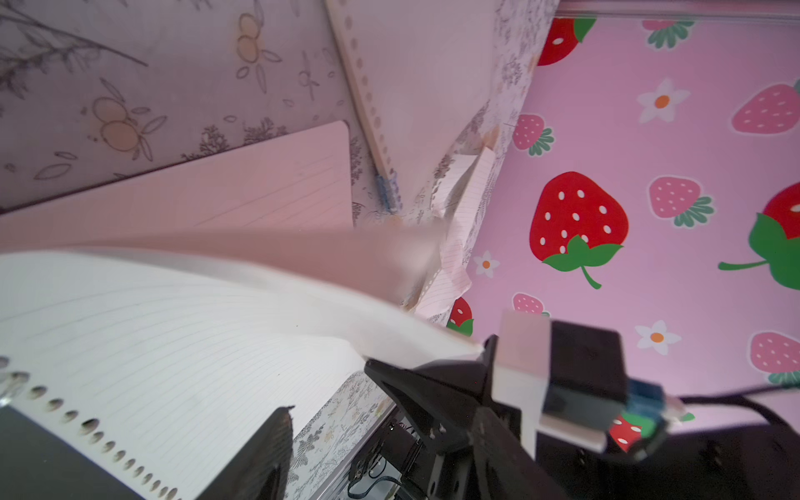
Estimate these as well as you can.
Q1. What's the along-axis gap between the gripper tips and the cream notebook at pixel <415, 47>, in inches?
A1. 6.6 in

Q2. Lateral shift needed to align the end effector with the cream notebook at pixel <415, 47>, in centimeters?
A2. 1.7 cm to the right

